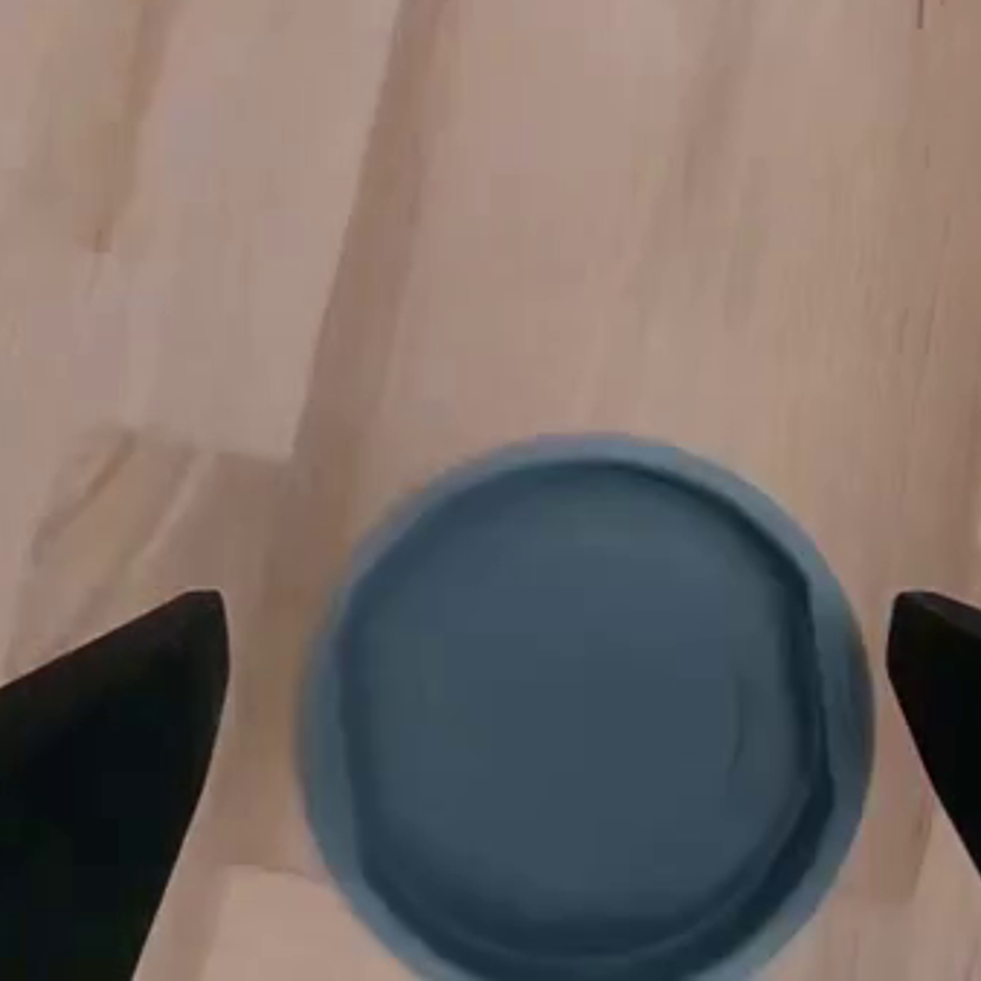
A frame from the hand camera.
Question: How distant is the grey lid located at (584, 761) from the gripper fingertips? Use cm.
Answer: 1.6

